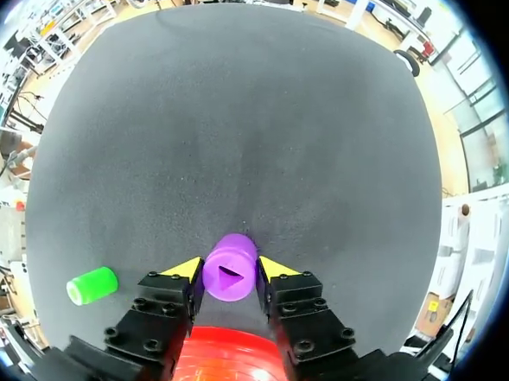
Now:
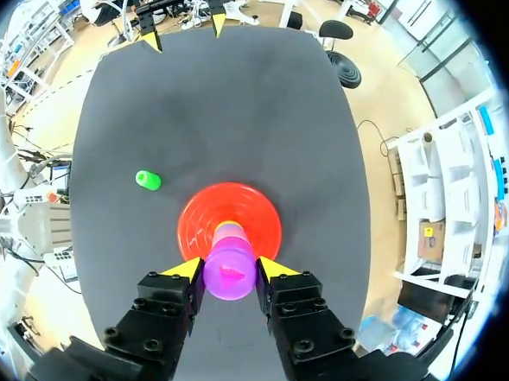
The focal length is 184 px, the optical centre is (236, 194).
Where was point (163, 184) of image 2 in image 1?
[120, 289]
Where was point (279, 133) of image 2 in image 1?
[358, 253]
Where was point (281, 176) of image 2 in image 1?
hidden
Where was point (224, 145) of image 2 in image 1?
hidden
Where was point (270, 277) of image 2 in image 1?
on the gripper
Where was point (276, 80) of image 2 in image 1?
[375, 127]
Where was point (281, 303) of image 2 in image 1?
on the gripper
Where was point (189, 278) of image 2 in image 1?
on the gripper
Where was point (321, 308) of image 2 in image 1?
on the gripper
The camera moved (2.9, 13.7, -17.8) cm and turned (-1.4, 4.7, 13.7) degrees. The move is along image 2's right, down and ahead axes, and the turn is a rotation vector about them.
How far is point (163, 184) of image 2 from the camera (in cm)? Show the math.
In image 1: (120, 289)
Lens distortion: too large to triangulate
Estimated depth ~ 30.9 cm
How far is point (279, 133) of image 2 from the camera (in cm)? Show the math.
In image 1: (358, 253)
Lens distortion: too large to triangulate
Estimated depth ~ 32.0 cm
